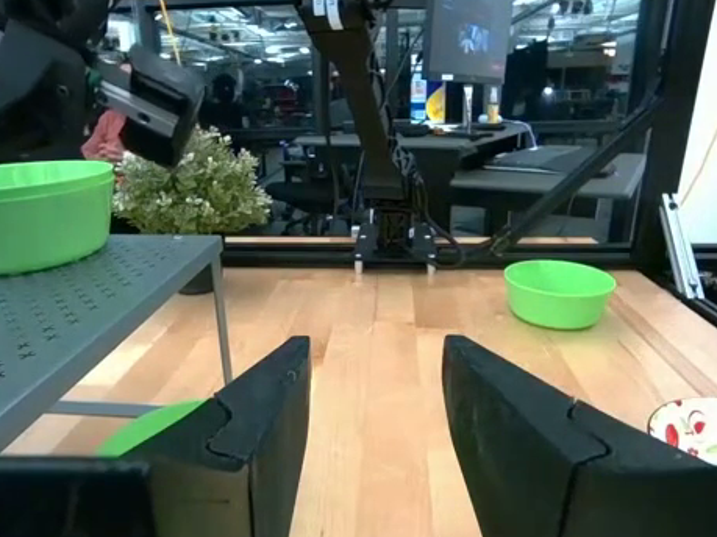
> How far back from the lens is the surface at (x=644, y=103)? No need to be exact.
Approx. 68 centimeters.
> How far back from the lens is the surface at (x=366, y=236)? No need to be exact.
Approx. 80 centimeters.
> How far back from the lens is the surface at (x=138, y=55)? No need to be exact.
Approx. 24 centimeters.
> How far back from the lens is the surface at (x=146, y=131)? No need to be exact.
Approx. 26 centimeters.
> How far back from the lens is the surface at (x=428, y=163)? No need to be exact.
Approx. 107 centimeters.
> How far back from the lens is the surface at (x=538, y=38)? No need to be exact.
Approx. 300 centimeters.
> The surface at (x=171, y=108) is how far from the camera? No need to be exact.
Approx. 25 centimeters.
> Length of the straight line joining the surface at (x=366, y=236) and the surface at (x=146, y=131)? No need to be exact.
Approx. 56 centimeters.
